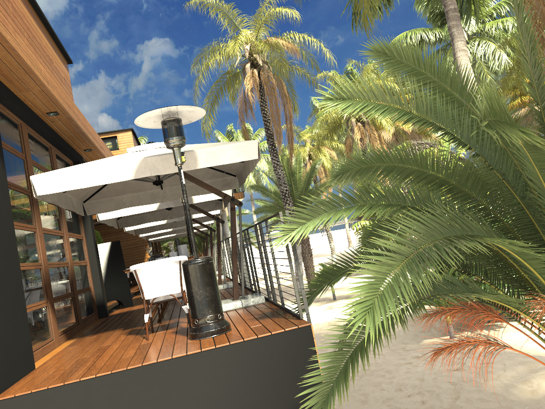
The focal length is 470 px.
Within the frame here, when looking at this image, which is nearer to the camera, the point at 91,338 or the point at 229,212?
the point at 91,338

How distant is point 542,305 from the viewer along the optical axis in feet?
11.8

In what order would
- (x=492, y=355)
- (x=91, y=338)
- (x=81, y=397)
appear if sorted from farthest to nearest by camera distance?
(x=91, y=338), (x=492, y=355), (x=81, y=397)

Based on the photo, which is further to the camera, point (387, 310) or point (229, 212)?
point (229, 212)

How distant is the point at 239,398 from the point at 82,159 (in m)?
6.40

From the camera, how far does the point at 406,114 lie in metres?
3.85

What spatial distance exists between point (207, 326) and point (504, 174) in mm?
2871

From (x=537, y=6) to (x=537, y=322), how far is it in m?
3.79

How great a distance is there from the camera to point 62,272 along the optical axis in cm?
659

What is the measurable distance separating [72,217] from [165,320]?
2784 millimetres

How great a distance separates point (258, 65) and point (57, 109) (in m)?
14.9

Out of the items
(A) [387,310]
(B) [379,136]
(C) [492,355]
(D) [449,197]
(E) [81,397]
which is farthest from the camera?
(B) [379,136]

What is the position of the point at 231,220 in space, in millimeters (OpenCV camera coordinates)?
(-540, 327, 6253)

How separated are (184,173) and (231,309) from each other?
1.86 metres

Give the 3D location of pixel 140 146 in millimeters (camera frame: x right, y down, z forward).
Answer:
(-1650, -611, 5912)

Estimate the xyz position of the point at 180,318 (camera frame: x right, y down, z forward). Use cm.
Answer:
(-120, 159, 612)

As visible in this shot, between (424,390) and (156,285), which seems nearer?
(156,285)

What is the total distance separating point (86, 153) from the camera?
28.5ft

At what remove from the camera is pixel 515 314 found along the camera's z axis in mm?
4658

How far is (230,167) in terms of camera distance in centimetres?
694

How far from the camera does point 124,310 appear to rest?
29.6ft

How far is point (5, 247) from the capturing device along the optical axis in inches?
170

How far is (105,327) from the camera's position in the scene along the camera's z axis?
681 cm
